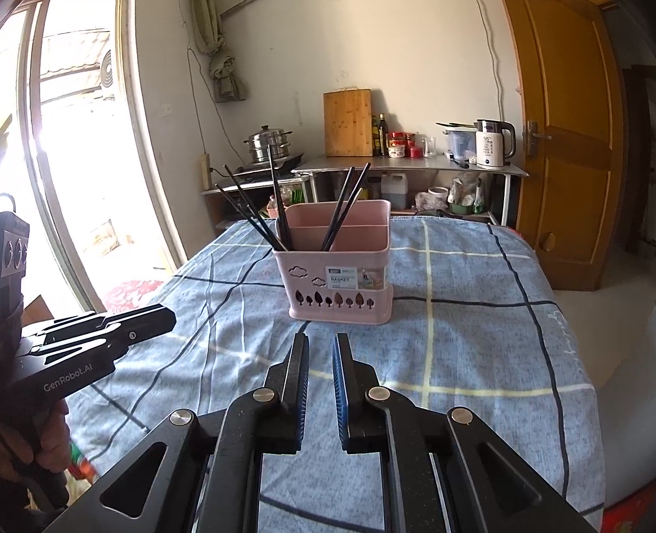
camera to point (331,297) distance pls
35 cm
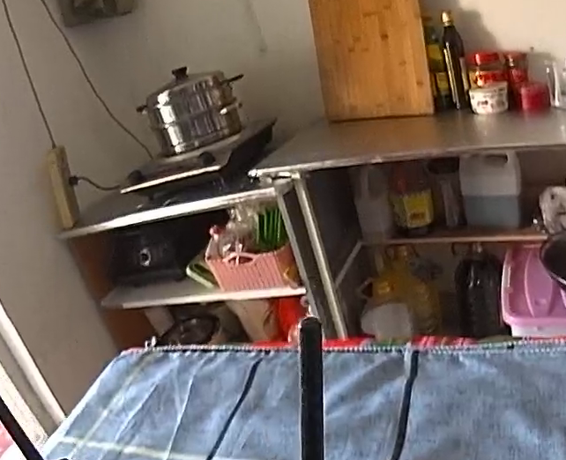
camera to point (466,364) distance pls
45 cm
